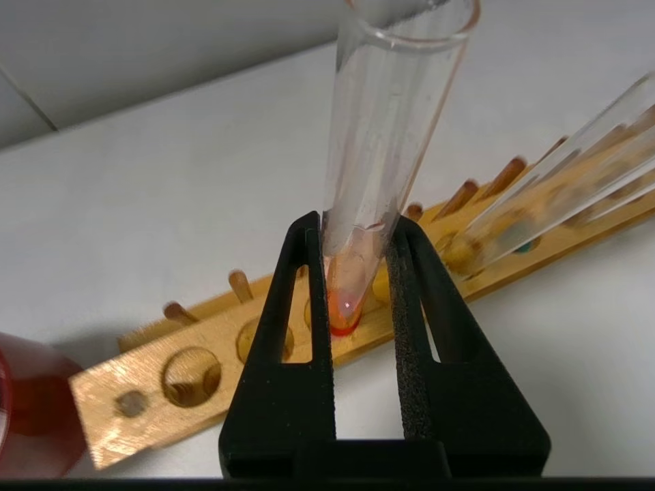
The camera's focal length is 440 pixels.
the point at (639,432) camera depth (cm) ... 25.3
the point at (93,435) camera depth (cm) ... 15.7
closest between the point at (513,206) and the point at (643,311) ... point at (513,206)
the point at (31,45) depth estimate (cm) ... 24.6
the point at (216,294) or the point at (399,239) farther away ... point at (216,294)
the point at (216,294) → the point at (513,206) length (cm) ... 17.2
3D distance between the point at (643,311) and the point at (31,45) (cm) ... 40.2
